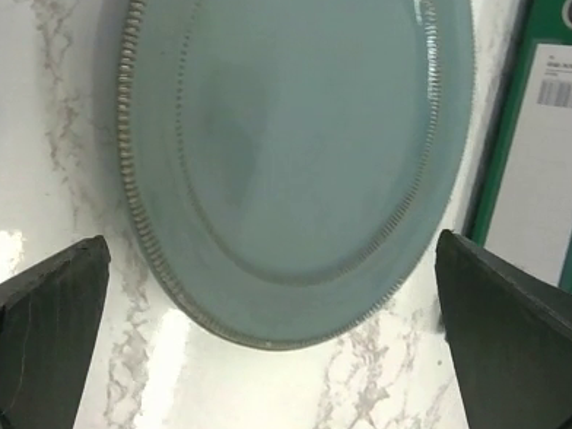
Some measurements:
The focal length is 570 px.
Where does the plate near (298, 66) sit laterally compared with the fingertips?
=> Approximately 1.2 centimeters to the right.
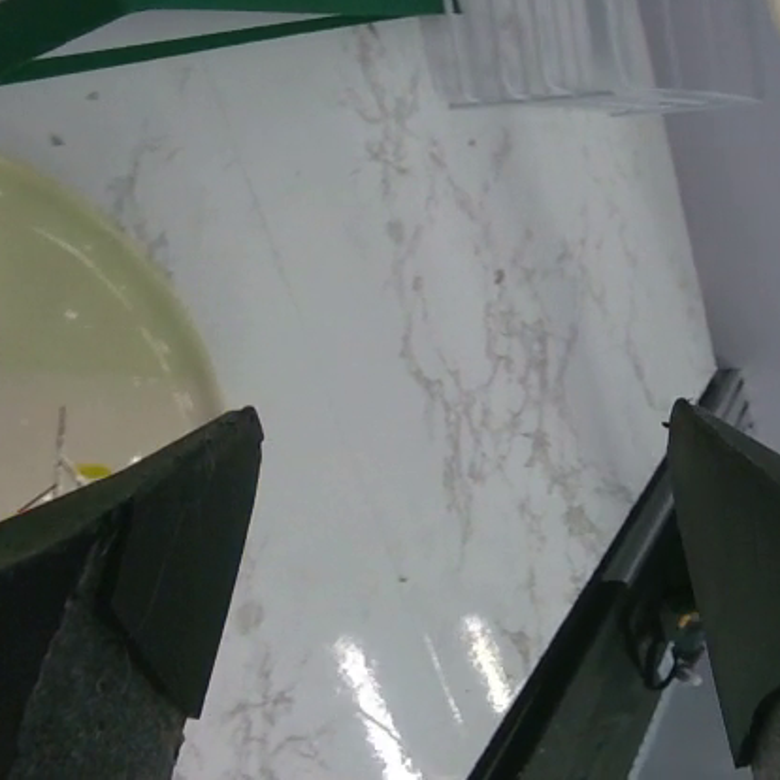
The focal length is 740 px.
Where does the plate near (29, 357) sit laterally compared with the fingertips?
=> Approximately 13.7 centimeters to the left.
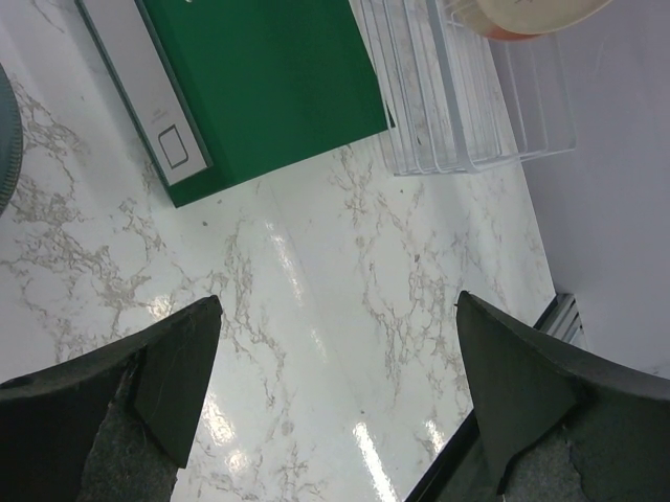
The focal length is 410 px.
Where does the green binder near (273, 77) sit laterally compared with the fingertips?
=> Approximately 4.9 centimeters to the left.
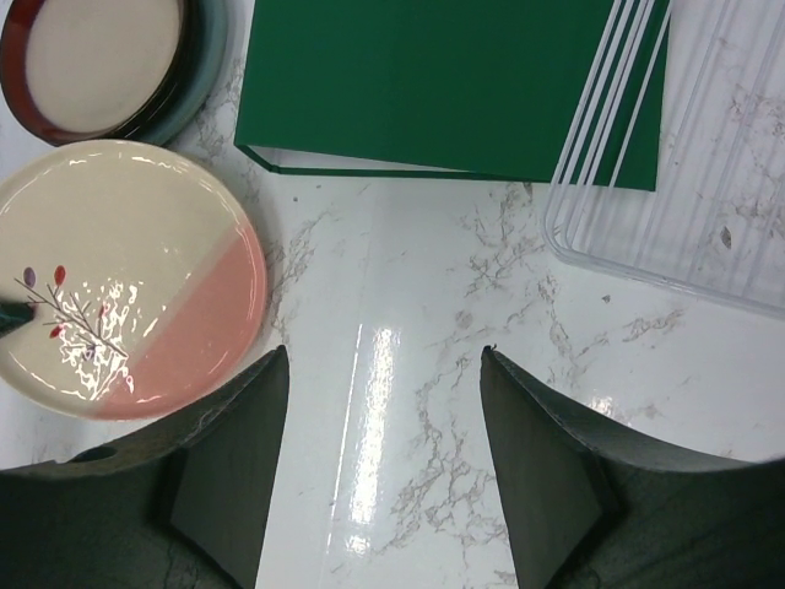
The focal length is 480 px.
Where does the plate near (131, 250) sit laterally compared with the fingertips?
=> Approximately 20.1 centimeters to the left.
